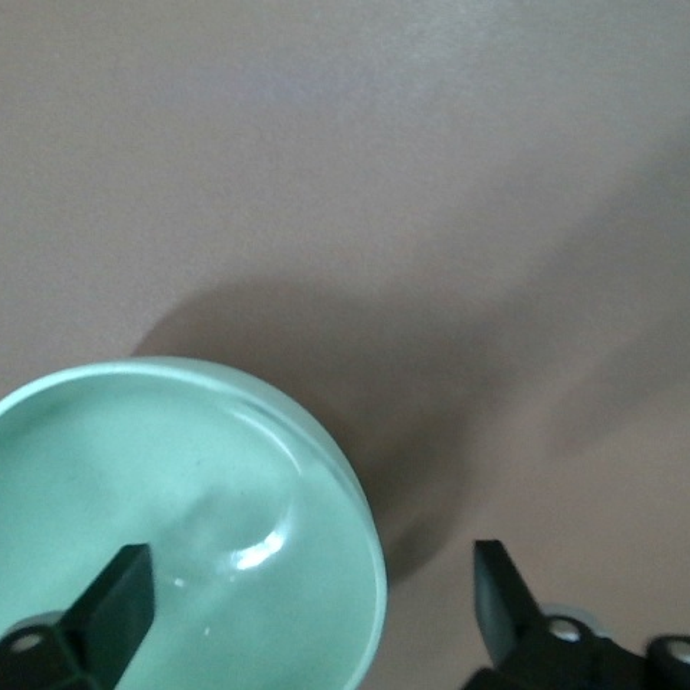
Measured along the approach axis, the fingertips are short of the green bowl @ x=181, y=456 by 0.03 metres.
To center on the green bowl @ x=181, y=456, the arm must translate left.
